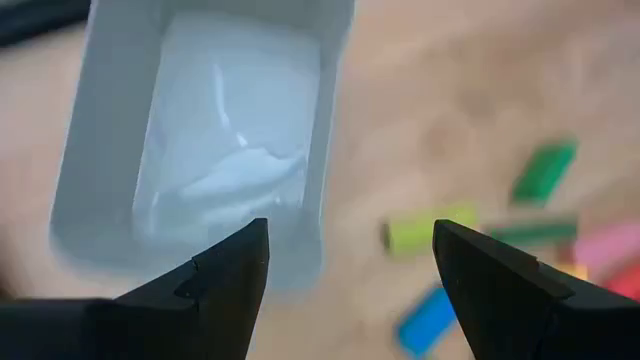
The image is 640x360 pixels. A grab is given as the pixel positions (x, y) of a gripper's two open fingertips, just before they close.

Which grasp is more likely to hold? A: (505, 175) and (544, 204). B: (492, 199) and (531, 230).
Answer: A

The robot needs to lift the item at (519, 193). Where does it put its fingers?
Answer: [[505, 162], [558, 189]]

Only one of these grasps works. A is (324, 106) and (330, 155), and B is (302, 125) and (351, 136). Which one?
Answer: B

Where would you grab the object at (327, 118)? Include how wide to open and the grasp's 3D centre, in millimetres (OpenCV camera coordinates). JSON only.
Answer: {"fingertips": [[297, 127], [355, 139]], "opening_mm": 49, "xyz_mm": [3, -41, 265]}

